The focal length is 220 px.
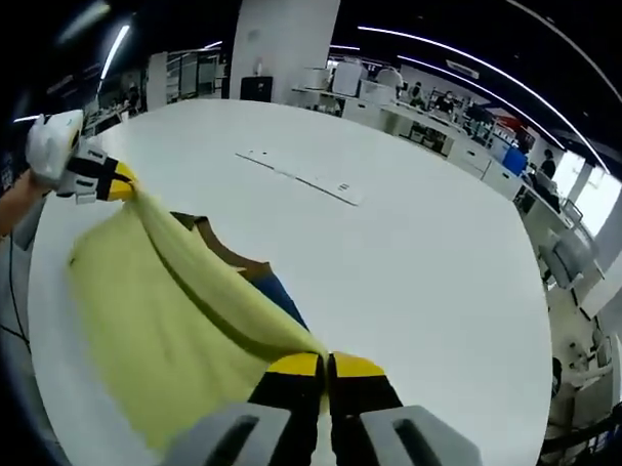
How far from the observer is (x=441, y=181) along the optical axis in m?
0.47

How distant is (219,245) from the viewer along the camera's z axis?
232 mm

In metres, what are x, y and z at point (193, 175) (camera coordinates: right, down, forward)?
(-0.220, -0.111, 0.352)

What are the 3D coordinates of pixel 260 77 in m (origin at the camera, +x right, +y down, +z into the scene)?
(-0.622, -1.892, 2.068)

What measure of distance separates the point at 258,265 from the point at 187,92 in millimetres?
5956

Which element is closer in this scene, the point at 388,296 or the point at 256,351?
the point at 256,351

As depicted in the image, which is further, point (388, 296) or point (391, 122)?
point (391, 122)

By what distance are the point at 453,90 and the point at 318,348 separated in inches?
231.76

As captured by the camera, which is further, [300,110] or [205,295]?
[300,110]

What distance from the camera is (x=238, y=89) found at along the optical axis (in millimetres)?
2491

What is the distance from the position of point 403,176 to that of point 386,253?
0.847 ft

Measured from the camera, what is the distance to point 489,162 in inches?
55.52

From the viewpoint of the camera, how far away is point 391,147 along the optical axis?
0.58 metres

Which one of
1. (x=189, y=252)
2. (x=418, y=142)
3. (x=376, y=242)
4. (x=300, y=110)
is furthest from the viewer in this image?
(x=418, y=142)

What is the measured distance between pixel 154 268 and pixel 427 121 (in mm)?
2595

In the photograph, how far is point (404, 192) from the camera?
0.38 metres

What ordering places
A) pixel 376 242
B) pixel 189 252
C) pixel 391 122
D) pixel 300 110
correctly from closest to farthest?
pixel 189 252 → pixel 376 242 → pixel 300 110 → pixel 391 122

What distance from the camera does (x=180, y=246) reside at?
0.17m

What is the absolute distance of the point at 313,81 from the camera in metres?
2.12

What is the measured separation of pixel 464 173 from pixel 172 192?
81.3cm

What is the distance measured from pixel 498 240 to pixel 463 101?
546.8 cm

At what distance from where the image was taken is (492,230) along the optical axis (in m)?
0.35

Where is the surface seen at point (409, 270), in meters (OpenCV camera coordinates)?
(0.119, 0.045, 0.240)
